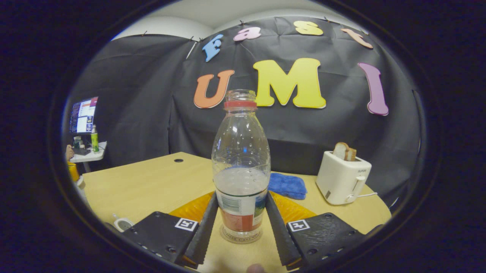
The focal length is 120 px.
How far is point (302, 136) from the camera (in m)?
0.480
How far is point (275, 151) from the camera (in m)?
0.546
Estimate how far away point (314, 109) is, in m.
0.448
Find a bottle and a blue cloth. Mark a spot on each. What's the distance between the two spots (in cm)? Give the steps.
Bottle: at (240, 156), depth: about 9.3 cm
Blue cloth: at (287, 185), depth: about 40.4 cm
Gap in the image plane: about 24.3 cm
Depth gap = 40.4 - 9.3 = 31.1 cm
Distance = sqrt(gap in the image plane^2 + depth gap^2) = sqrt(24.3^2 + 31.1^2) = 39.5 cm
